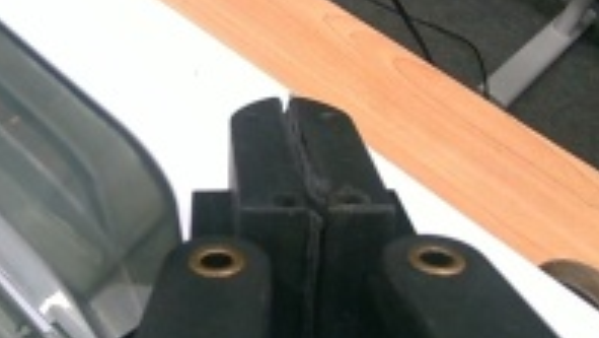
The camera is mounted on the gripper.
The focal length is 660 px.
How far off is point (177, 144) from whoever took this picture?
27.5 cm.
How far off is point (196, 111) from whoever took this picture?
28.8 cm.
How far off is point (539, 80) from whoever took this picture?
147.5 cm.
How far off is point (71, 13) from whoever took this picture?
30.9 cm.
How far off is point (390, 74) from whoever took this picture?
36.5 cm.
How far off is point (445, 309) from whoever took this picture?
6.6 cm.
